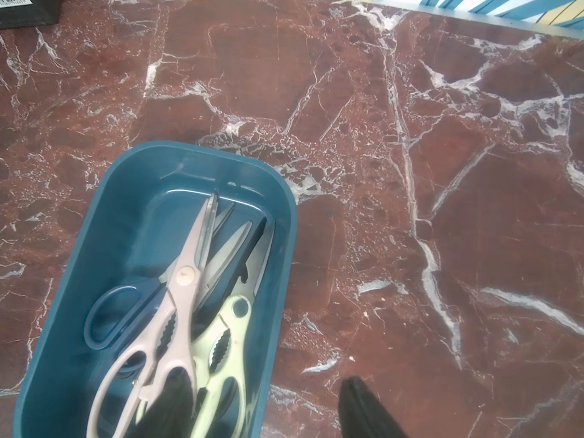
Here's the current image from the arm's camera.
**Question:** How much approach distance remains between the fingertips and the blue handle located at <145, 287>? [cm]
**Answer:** I'd say 14.1 centimetres.

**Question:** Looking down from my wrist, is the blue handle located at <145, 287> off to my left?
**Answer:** yes

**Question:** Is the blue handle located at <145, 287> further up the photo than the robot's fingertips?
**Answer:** Yes.

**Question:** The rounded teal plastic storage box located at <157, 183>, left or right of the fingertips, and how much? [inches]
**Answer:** 4.3 inches to the left to line up with the rounded teal plastic storage box located at <157, 183>.

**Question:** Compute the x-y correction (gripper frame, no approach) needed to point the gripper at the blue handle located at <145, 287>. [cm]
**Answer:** To line the gripper up with the blue handle located at <145, 287> in its own frame, it should move 10.7 centimetres to the left and 6.8 centimetres down.

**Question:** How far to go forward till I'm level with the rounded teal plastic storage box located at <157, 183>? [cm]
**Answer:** 21.0 centimetres from the fingertips.

